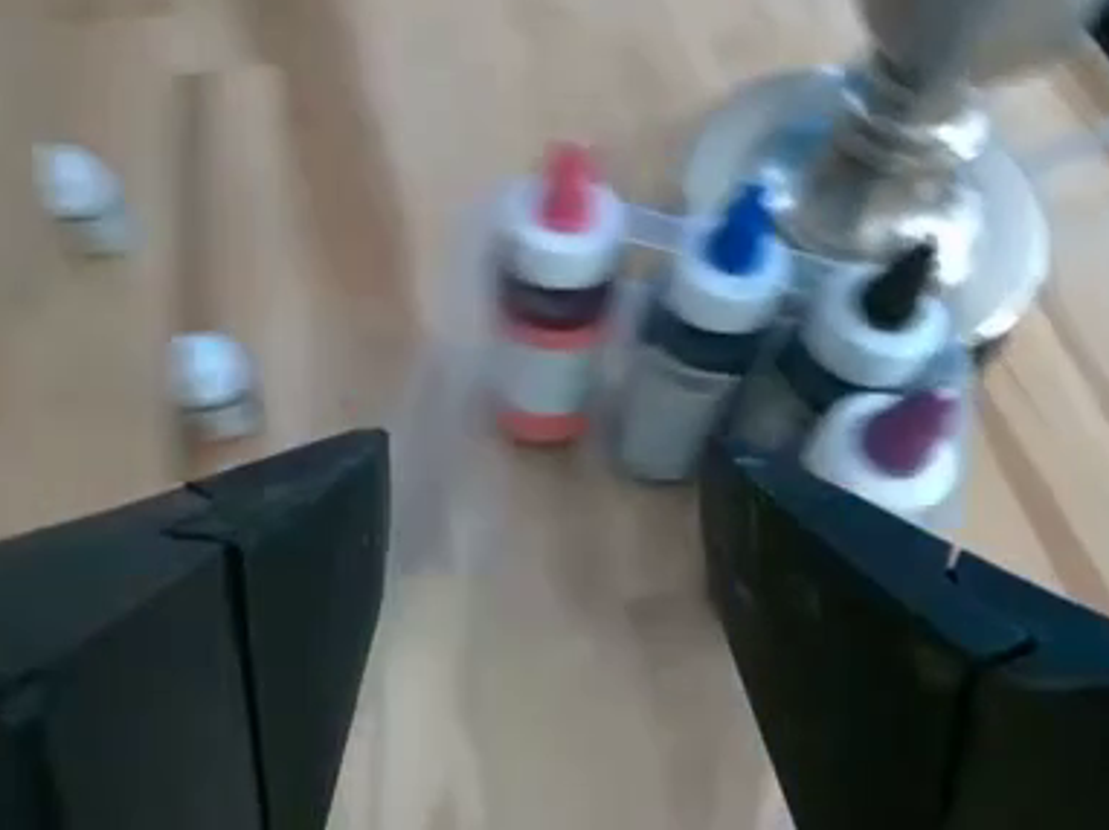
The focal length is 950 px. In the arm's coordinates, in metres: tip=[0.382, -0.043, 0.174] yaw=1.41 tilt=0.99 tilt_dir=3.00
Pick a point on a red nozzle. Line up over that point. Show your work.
Red nozzle: pixel (570, 166)
Going straight down, the gripper lands at: (523, 767)
Error right in the picture ≈ 0.012 m
Error up in the picture ≈ 0.112 m
Picture right, in the arm's axes = (cos(yaw), sin(yaw)) = (cos(1.41), sin(1.41)) = (0.160, 0.987)
Picture up, in the arm's axes = (-sin(yaw), cos(yaw)) = (-0.987, 0.160)
Move = error right * picture right + error up * picture up = 0.012 * (0.160, 0.987) + 0.112 * (-0.987, 0.160) = (-0.109, 0.030) m
Goal = tip + move = (0.382, -0.043) + (-0.109, 0.030) = (0.273, -0.013) m
Length of the move = sqrt((-0.109)^2 + 0.030^2) = 0.113 m
Lined up to begin with (within 0.02 m)? 0.113 >= 0.02, so no
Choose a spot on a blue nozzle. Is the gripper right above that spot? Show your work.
Blue nozzle: pixel (735, 245)
Going straight down, the gripper lands at: (523, 767)
Error right in the picture ≈ 0.050 m
Error up in the picture ≈ 0.093 m
Picture right, in the arm's axes = (cos(yaw), sin(yaw)) = (cos(1.41), sin(1.41)) = (0.160, 0.987)
Picture up, in the arm's axes = (-sin(yaw), cos(yaw)) = (-0.987, 0.160)
Move = error right * picture right + error up * picture up = 0.050 * (0.160, 0.987) + 0.093 * (-0.987, 0.160) = (-0.084, 0.064) m
Goal = tip + move = (0.382, -0.043) + (-0.084, 0.064) = (0.298, 0.021) m
Length of the move = sqrt((-0.084)^2 + 0.064^2) = 0.106 m
Lined up (within 0.02 m)? 0.106 >= 0.02, so no
